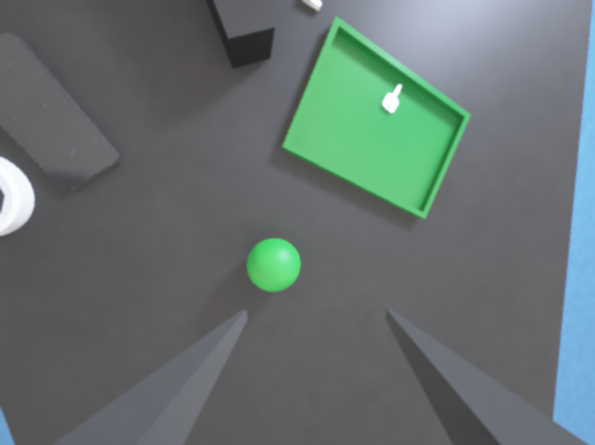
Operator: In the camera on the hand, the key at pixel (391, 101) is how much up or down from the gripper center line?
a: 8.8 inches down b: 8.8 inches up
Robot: b
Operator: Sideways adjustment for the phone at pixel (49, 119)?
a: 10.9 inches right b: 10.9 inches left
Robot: b
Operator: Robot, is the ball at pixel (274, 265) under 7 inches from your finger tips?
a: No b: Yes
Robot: b
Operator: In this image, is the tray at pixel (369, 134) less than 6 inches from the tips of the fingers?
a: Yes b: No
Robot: b
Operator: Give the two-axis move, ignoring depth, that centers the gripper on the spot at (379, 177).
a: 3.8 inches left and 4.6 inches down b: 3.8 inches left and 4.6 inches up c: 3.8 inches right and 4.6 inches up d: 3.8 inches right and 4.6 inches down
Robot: c
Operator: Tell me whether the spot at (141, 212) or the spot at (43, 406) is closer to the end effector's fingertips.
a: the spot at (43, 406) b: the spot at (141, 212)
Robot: b
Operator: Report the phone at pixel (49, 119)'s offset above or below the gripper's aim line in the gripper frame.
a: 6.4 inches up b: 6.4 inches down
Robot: a
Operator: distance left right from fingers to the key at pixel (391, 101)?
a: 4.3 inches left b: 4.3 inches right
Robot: b
